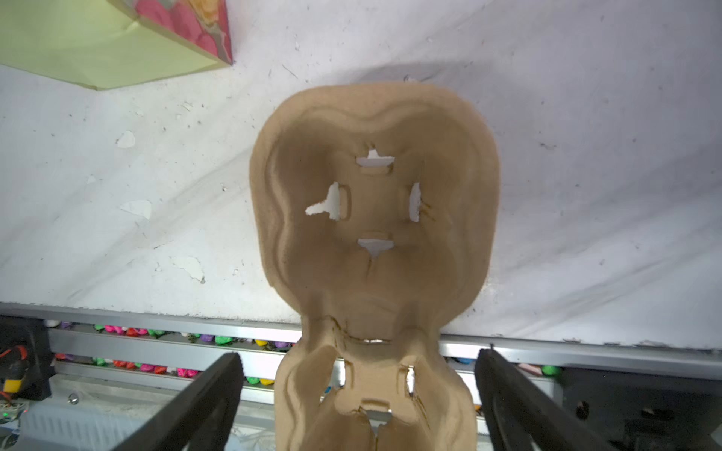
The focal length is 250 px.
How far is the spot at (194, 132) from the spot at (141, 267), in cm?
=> 10.9 centimeters or so.
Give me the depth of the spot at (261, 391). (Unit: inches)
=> The depth is 7.5 inches.
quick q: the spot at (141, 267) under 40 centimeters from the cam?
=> yes
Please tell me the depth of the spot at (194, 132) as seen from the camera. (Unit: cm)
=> Maybe 17.3 centimeters.
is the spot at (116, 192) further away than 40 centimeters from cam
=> no
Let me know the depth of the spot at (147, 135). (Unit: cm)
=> Around 18.0 centimeters.
